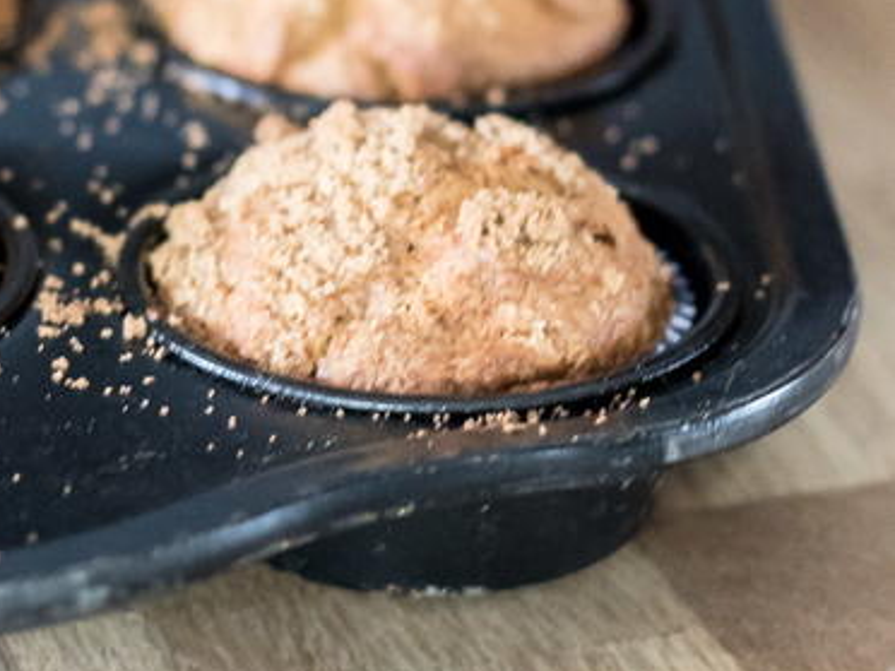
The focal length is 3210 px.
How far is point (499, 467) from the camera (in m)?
0.38
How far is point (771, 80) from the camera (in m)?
0.47
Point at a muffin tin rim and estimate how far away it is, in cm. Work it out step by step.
Pixel: (520, 400)
Opposite edges: (159, 342), (737, 309)
Apparent span = √((737 - 159)² + (342 - 309)²) = 579 px
True span ≈ 7.3 cm
Depth = focal length · true span / apparent span = 3210 · 7.3 / 579 = 40.5 cm
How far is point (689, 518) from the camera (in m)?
0.42
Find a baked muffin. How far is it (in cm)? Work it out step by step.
Pixel: (415, 258)
Opposite edges: (159, 244), (665, 272)
Apparent span = √((665 - 159)² + (272 - 244)²) = 507 px
True span ≈ 6.4 cm
Depth = focal length · true span / apparent span = 3210 · 6.4 / 507 = 40.5 cm
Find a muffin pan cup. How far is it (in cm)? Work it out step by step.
Pixel: (511, 99)
Opposite edges: (179, 80), (660, 56)
Apparent span = √((660 - 179)² + (80 - 56)²) = 482 px
True span ≈ 7.0 cm
Depth = focal length · true span / apparent span = 3210 · 7.0 / 482 = 46.6 cm
